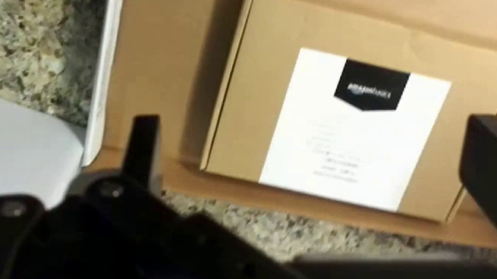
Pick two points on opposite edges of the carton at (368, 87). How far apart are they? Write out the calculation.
Actual size ~ 16.6 cm
Endpoints: (341, 201), (385, 17)
Apparent size = sqrt((385 - 341)**2 + (201 - 17)**2) = 189 px
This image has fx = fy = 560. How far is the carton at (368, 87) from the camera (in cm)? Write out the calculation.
Distance = focal length * actual size / apparent size = 560 * 16.6 / 189 = 49.2 cm
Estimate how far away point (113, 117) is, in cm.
49.2
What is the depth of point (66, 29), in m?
0.47
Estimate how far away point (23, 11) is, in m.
0.46
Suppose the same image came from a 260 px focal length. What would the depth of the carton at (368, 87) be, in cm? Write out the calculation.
Distance = focal length * actual size / apparent size = 260 * 16.6 / 189 = 22.8 cm
